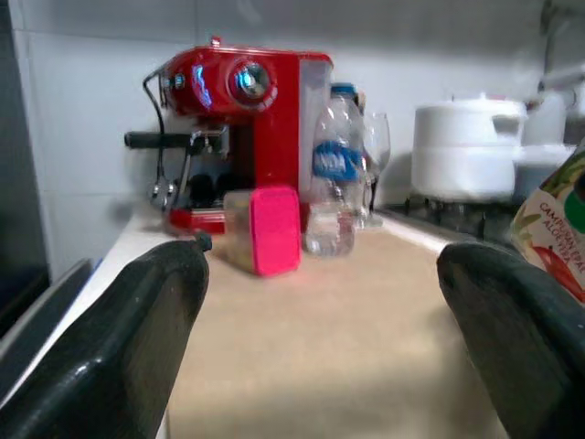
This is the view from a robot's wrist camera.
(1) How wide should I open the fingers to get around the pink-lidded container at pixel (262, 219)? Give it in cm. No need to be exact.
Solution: 7
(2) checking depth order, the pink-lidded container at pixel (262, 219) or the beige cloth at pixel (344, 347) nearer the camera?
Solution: beige cloth
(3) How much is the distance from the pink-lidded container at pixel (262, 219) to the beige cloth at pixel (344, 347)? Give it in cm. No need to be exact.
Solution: 14
